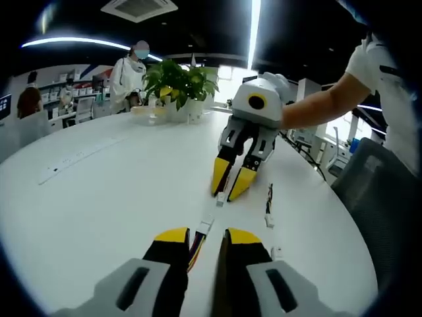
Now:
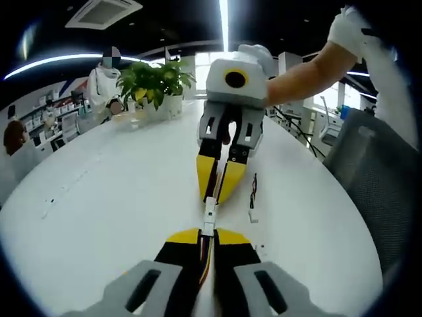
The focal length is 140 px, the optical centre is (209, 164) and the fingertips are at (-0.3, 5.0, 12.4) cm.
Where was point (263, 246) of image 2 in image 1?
[280, 249]
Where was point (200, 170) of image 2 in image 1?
[216, 169]
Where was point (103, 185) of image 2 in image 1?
[113, 167]
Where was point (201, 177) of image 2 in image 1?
[216, 175]
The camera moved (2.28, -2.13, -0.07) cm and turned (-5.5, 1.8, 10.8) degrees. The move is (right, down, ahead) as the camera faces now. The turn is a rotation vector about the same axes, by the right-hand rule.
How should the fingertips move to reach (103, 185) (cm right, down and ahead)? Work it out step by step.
Same point in image 1: (113, 167)
Lens distortion: too large to triangulate
Depth by eye ~ 20.6 cm
Right of the camera ~ -19.9 cm
Down from the camera ~ 4.0 cm
Offset = (right, down, depth) - fingertips = (-19.9, 4.0, 20.6) - (-0.3, 5.0, 12.4) = (-19.6, -1.0, 8.2) cm
Would the fingertips close on that exact spot? no
